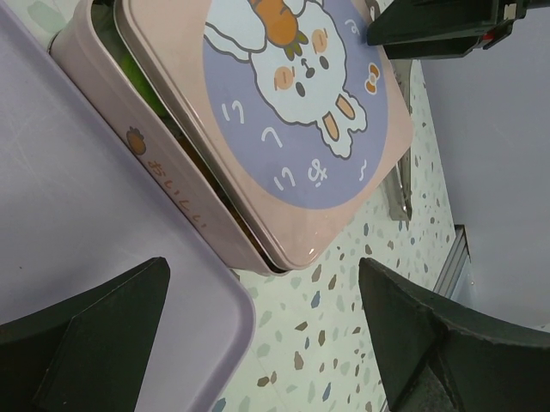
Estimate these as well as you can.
how far in front of the tool tip is the smooth lilac tray seen at (x=84, y=215), along the approach
Use meters.
The axial distance from the jaws to the smooth lilac tray seen at (x=84, y=215) is 0.038 m.
how far in front of the tool tip is the lid seen at (x=273, y=85), along the approach
Use meters.
The axial distance from the jaws to the lid seen at (x=273, y=85) is 0.110 m.
What lateral offset do the fingertips have to make up to be aligned with the smooth lilac tray seen at (x=84, y=215) in meters?
Measured sideways from the fingers, the position of the smooth lilac tray seen at (x=84, y=215) is 0.098 m left.
distance left right from fingers to the lid seen at (x=273, y=85) in meters?
Measured left/right from the fingertips, the lid seen at (x=273, y=85) sits 0.005 m right.
